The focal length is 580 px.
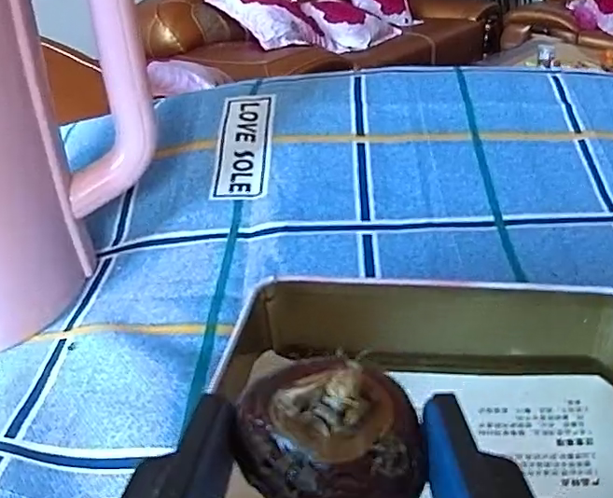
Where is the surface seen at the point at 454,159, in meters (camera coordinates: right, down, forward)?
(0.095, -0.058, 0.356)

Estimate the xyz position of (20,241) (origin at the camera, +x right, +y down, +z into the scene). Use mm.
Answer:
(-144, -5, 263)

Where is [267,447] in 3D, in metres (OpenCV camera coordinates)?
(-0.008, 0.037, 0.104)

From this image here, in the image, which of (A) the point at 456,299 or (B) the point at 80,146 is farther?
(B) the point at 80,146

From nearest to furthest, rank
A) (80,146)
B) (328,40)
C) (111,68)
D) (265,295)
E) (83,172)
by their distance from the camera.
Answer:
(265,295) < (111,68) < (83,172) < (80,146) < (328,40)

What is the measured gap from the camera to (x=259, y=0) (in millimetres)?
2197

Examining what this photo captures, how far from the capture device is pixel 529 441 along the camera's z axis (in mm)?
195

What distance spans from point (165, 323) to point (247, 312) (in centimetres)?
8.4

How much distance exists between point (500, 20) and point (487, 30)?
0.801 ft

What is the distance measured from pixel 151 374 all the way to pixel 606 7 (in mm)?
3508

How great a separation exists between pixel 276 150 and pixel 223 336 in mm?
151

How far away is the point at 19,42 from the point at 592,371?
0.998 ft

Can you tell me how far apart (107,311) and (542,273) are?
229mm

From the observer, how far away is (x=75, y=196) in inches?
11.68

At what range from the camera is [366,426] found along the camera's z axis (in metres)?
0.104

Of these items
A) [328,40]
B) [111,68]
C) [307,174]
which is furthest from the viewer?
[328,40]

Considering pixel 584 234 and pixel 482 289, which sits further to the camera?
pixel 584 234

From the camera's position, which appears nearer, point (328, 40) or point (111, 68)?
point (111, 68)

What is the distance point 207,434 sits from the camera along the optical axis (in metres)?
0.099

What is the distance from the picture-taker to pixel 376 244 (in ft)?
1.023

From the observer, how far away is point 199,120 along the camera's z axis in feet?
1.297

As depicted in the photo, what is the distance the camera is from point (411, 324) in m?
0.224

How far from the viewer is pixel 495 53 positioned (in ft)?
9.745
